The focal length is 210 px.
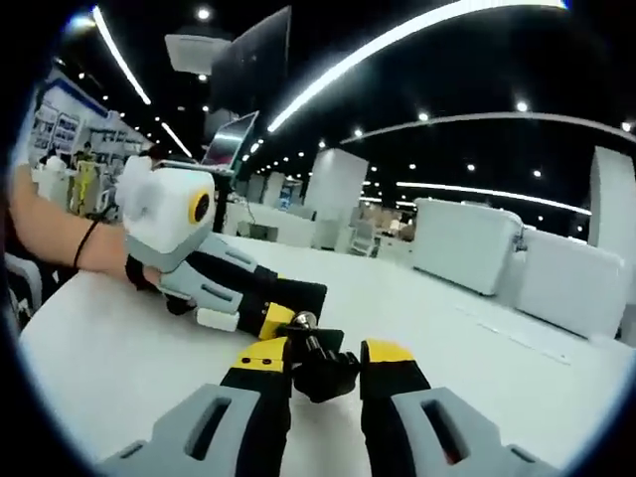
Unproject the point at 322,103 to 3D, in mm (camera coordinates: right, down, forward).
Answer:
(-93, -2397, 3141)

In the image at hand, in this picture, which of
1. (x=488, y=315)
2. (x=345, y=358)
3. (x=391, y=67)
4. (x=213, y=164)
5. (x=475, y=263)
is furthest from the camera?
(x=391, y=67)

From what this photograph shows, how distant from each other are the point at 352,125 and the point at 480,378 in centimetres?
418.5

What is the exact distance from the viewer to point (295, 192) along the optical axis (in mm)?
4976

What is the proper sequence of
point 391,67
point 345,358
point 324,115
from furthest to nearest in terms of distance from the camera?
point 324,115 → point 391,67 → point 345,358

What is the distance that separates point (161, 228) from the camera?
0.10m

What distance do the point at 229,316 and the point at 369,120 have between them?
12.943ft

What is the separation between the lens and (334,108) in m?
3.21

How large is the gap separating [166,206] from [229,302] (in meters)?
0.08

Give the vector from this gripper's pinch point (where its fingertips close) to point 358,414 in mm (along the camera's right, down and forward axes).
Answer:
(9, 64, -23)

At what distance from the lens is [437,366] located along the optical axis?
16.9 centimetres

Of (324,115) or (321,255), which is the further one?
(324,115)

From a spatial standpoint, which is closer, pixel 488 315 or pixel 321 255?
pixel 488 315

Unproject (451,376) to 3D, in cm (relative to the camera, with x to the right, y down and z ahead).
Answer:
(12.6, 13.8, 15.1)

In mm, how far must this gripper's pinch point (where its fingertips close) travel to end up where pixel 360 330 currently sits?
122

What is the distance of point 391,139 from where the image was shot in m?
3.86

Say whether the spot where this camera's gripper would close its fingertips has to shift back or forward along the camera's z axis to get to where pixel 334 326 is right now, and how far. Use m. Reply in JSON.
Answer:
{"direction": "forward", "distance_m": 0.103}

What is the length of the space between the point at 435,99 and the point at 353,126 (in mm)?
1778

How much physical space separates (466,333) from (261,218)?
2.00 metres

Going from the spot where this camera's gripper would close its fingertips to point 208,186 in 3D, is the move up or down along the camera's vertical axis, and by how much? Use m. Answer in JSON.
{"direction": "up", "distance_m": 0.094}

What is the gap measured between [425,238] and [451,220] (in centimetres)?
12.8

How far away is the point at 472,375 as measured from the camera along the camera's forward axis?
0.15m

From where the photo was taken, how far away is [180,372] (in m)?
0.09

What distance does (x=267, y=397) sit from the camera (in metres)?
0.06

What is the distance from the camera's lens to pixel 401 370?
0.225ft

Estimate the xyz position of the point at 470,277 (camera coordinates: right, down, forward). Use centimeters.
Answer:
(46.3, 12.3, 55.9)
